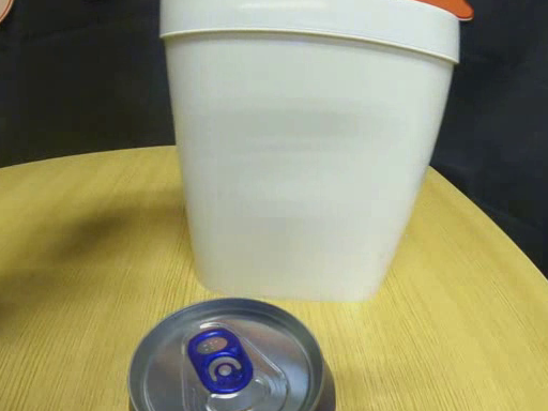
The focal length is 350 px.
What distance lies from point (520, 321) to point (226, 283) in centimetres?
29.2

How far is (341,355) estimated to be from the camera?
216 mm

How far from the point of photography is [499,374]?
0.20 meters

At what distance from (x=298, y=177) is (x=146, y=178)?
29.5 centimetres

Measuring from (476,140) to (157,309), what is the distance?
0.71 meters

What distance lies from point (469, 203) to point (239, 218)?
1.376 feet

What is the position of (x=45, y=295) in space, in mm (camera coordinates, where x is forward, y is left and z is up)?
(236, 196, -78)

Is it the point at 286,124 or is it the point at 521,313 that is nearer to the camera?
the point at 286,124

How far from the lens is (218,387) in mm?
78

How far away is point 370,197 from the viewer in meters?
0.23

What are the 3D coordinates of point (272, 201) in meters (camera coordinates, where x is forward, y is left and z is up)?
(0.234, 0.001, 0.003)

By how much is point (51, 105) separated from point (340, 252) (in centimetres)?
51.1

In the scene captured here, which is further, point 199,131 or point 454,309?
point 454,309

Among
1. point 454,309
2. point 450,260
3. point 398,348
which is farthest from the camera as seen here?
point 450,260

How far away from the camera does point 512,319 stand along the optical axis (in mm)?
260

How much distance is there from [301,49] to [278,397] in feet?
0.63

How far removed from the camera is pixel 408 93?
0.633ft

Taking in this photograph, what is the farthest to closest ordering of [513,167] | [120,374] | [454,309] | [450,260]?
[513,167] → [450,260] → [454,309] → [120,374]

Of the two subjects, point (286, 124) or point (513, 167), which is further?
point (513, 167)

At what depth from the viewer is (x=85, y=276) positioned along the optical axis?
0.872 ft

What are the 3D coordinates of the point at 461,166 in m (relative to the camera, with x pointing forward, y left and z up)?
(0.677, -0.413, 0.122)

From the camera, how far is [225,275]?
26.7cm

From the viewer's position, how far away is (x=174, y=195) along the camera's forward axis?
0.41 meters
